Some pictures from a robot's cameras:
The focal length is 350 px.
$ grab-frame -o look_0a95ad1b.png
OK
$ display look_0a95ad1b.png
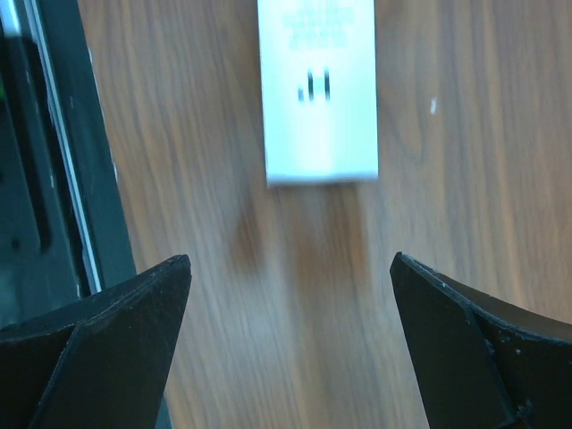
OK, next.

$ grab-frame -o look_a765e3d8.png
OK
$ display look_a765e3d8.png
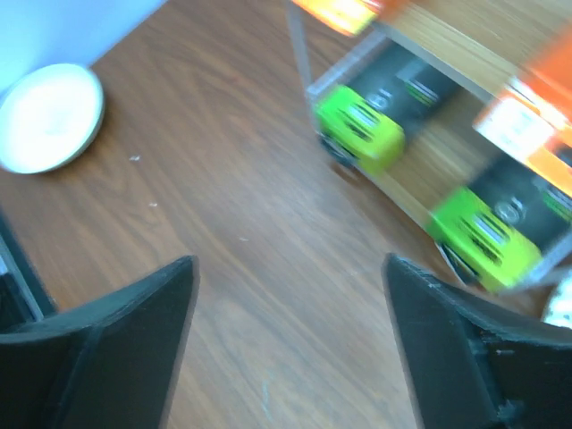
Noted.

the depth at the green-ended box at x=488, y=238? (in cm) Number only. 34.5
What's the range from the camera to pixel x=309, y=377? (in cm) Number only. 40.0
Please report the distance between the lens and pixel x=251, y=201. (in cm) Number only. 47.8
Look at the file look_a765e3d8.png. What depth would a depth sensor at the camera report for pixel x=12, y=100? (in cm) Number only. 58.5
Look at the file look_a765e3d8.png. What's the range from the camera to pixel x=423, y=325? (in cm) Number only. 10.7
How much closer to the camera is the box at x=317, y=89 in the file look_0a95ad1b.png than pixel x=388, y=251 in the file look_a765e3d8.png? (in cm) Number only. 25.2
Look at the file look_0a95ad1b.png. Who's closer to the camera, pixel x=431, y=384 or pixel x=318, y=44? pixel x=431, y=384
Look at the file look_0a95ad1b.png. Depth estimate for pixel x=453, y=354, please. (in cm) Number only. 9.4
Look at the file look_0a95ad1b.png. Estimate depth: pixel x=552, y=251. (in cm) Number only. 20.7
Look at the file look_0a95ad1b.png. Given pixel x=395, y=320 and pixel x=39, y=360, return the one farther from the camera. pixel x=395, y=320
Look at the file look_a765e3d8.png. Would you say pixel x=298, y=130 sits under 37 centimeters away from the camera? no
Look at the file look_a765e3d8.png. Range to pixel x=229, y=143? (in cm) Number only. 51.2
